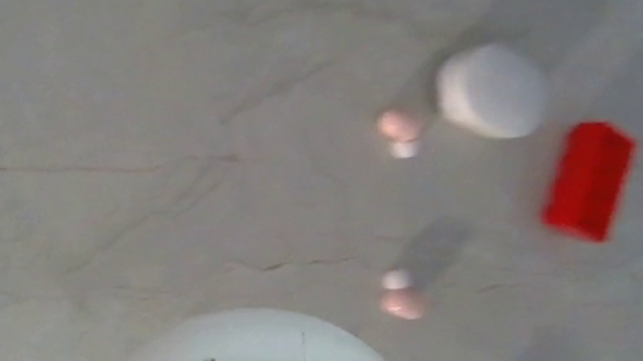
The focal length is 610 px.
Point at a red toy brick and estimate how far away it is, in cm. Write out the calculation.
Location: (592, 172)
Endpoints: (572, 235), (608, 125)
Span in the image = √((608 - 572)² + (235 - 125)²) = 116 px
Real span ≈ 6.6 cm
Depth = focal length × real span / span in the image = 610 × 6.6 / 116 = 34.7 cm
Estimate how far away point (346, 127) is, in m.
0.293
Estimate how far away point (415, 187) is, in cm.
31.4
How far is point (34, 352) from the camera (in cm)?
23.8
